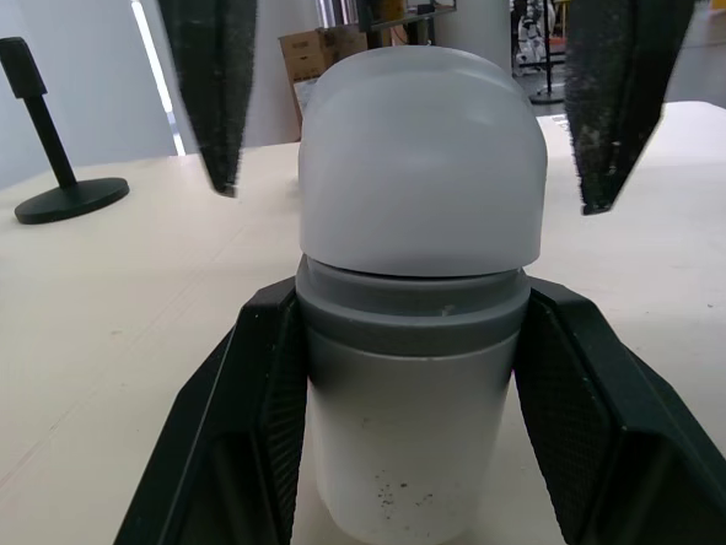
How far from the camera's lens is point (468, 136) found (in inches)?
2.71

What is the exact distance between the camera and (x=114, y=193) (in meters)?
0.468

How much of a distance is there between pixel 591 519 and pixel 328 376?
0.144 ft

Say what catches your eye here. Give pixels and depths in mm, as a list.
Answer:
- pale lid (419, 154): 68 mm

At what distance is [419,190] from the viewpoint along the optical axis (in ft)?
0.222

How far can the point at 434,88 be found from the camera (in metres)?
0.071

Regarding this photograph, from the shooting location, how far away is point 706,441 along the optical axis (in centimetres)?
6.1

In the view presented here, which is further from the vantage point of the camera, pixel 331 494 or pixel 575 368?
pixel 331 494

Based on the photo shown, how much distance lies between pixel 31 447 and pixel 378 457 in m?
0.153

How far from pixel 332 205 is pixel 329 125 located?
0.042 feet

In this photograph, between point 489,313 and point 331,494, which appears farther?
point 331,494

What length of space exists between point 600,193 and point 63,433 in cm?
19.4

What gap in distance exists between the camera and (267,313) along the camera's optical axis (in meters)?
0.077

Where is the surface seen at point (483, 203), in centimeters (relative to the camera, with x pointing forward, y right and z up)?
(6.8, 1.7, 1.0)

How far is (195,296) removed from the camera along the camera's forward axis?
262 millimetres

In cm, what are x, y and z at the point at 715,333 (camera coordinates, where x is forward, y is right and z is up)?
(17.6, 13.0, -2.3)

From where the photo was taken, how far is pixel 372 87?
7.2 cm
